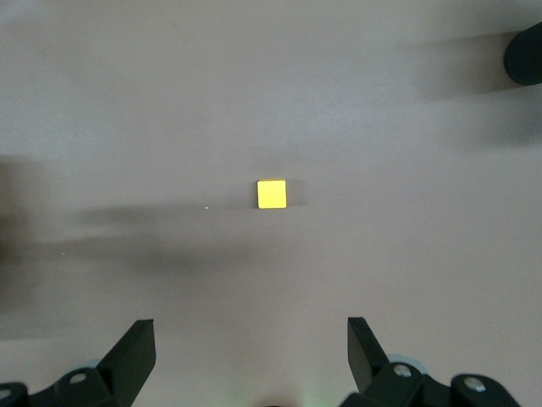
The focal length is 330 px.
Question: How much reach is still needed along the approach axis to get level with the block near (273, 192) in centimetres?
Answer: 42.5 cm.

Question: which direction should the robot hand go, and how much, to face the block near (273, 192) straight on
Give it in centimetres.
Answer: 1.5 cm right; 3.2 cm up.

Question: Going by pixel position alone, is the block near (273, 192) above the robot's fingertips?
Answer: Yes.

